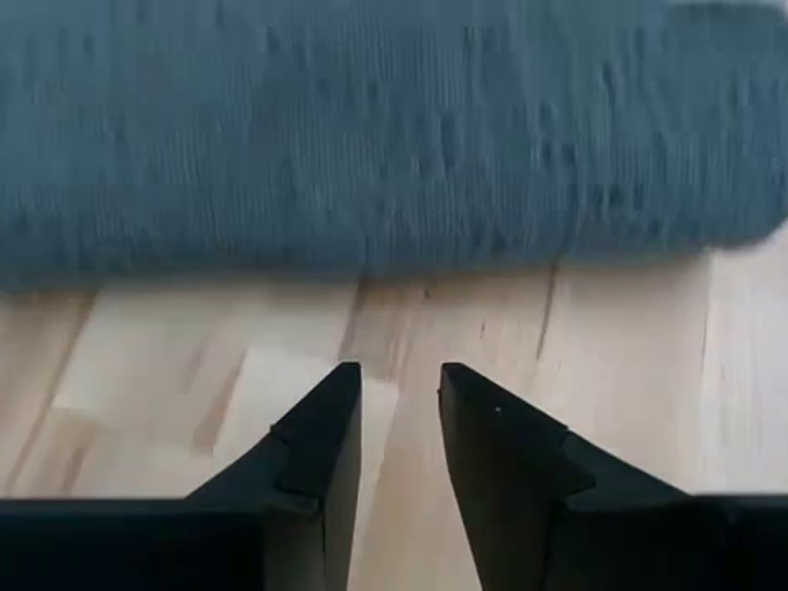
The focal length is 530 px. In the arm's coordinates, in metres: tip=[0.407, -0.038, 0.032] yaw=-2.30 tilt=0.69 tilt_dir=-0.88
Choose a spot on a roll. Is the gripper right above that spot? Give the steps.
Roll: pixel (324, 140)
Where the gripper would land: (378, 409)
Offset right in the picture ~ -0.019 m
Offset up in the picture ~ 0.056 m
Picture right, in the arm's axes = (cos(yaw), sin(yaw)) = (cos(-2.30), sin(-2.30)) = (-0.666, -0.746)
Picture up, in the arm's axes = (-sin(yaw), cos(yaw)) = (0.746, -0.666)
Move = offset right * picture right + offset up * picture up = -0.019 * (-0.666, -0.746) + 0.056 * (0.746, -0.666) = (0.054, -0.023) m
Target = tip + move = (0.407, -0.038) + (0.054, -0.023) = (0.461, -0.061) m
Distance to move = sqrt(0.054**2 + (-0.023)**2) = 0.059 m
Lined up (within 0.02 m)? 0.059 >= 0.02, so no
